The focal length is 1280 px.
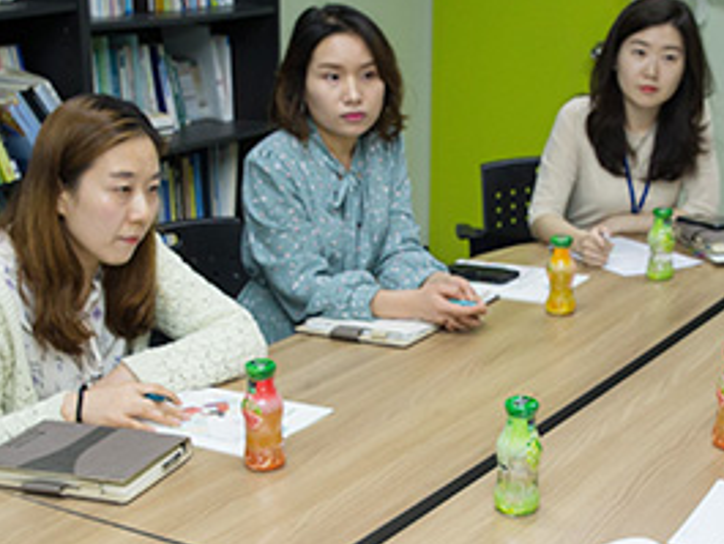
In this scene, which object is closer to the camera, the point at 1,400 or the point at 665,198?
the point at 1,400

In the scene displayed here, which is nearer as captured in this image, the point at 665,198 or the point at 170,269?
the point at 170,269

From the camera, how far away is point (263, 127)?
4.76 m

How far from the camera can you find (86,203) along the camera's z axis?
2479 mm

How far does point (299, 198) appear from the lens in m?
3.22

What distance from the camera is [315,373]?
105 inches

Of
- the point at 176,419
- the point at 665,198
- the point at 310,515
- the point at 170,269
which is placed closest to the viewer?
the point at 310,515

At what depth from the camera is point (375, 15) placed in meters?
5.78

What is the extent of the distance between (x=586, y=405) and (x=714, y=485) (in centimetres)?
43

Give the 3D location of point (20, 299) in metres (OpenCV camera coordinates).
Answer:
(-0.64, 0.06, 2.45)

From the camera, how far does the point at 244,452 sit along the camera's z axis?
2.21 metres

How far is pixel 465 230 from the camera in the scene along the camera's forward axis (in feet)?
13.5

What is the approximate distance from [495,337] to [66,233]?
3.23 feet

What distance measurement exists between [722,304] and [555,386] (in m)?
0.82

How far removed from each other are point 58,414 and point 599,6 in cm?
378

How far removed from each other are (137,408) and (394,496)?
0.54 metres

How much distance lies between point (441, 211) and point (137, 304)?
12.0 feet

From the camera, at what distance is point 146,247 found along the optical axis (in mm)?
2719

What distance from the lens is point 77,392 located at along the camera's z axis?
2389 mm

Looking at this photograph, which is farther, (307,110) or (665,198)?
(665,198)

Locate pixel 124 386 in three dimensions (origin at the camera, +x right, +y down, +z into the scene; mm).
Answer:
(-437, 214, 2387)

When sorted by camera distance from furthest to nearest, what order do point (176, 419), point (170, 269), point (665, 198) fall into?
point (665, 198) → point (170, 269) → point (176, 419)

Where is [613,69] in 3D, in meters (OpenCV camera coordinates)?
(0.76, -0.60, 3.91)
